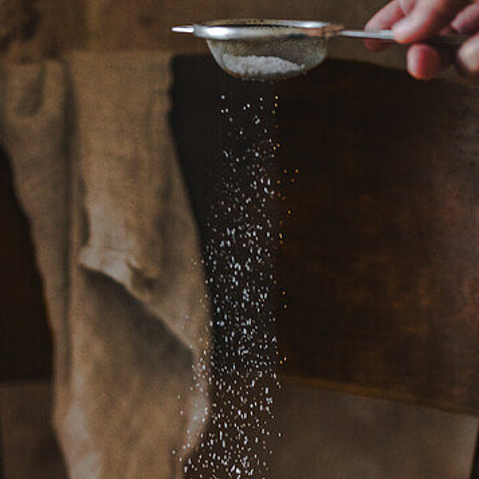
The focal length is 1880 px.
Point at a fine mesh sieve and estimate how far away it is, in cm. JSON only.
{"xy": [279, 44], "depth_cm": 101.8}
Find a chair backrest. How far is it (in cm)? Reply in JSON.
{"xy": [357, 305], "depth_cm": 120.5}
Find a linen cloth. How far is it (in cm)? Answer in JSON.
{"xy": [113, 286], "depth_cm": 126.6}
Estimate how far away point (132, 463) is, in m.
1.292
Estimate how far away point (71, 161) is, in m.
1.258
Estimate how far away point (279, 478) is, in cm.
139.4
